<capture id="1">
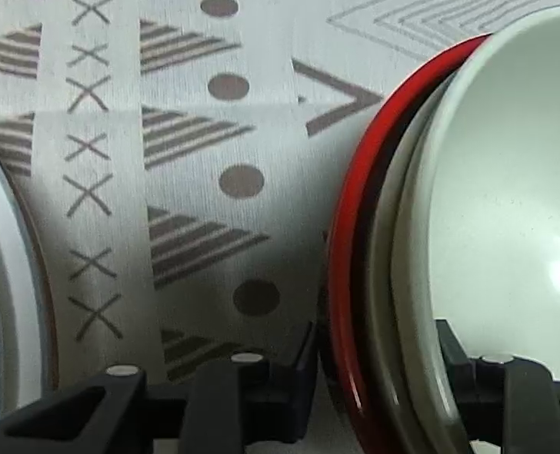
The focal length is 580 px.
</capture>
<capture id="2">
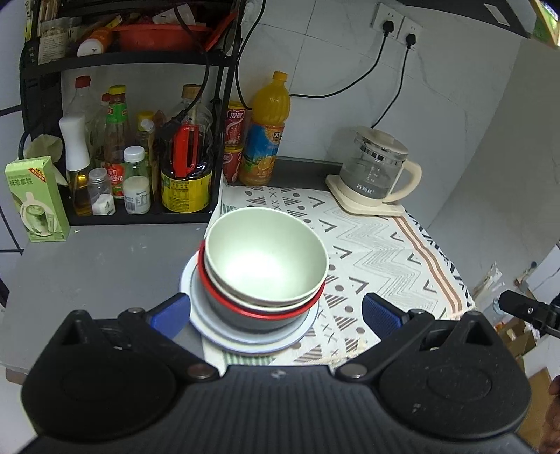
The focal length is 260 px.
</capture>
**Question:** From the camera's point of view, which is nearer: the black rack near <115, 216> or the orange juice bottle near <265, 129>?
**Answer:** black rack

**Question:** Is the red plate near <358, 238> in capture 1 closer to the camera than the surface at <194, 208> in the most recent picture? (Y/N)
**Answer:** Y

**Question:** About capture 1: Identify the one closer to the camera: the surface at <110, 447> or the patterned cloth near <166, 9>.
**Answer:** surface at <110, 447>

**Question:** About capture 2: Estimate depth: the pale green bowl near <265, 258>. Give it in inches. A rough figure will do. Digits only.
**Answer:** 15

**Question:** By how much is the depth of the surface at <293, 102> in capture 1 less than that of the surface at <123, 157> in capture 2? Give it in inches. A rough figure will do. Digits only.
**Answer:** 6

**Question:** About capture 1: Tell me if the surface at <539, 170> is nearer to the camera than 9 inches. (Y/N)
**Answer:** Y

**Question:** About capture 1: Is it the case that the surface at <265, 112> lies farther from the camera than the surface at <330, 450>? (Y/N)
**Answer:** Y

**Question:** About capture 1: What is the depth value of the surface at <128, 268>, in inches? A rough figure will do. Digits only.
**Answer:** 8

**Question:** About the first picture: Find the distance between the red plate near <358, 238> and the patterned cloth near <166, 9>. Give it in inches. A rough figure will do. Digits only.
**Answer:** 7

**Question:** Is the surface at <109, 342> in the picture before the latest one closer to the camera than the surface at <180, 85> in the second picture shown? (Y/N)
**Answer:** Y

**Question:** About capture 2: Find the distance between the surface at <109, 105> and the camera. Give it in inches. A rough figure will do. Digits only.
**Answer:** 13

